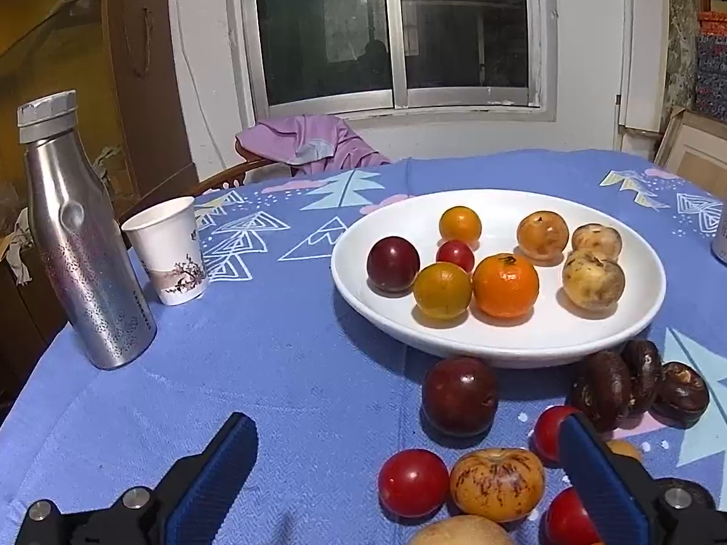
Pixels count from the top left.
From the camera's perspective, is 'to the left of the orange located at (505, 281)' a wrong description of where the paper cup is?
No.
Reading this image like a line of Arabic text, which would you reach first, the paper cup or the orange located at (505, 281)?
The orange.
